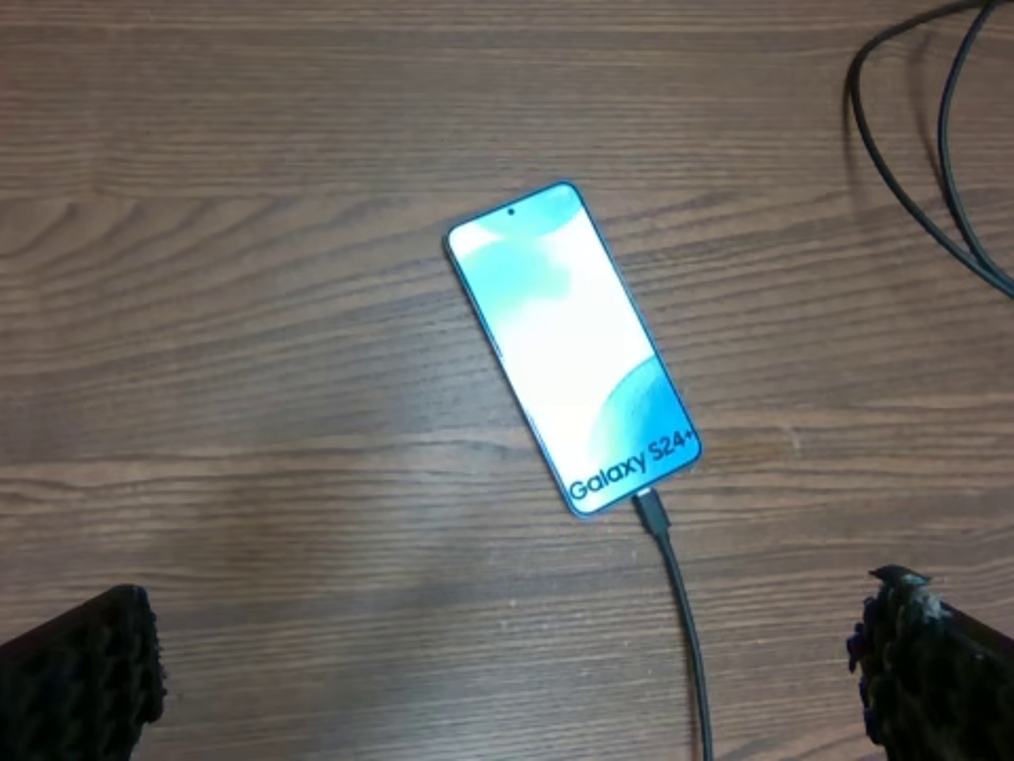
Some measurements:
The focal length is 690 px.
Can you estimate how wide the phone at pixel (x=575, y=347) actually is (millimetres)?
75 millimetres

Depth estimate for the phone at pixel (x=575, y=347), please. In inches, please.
13.5 inches

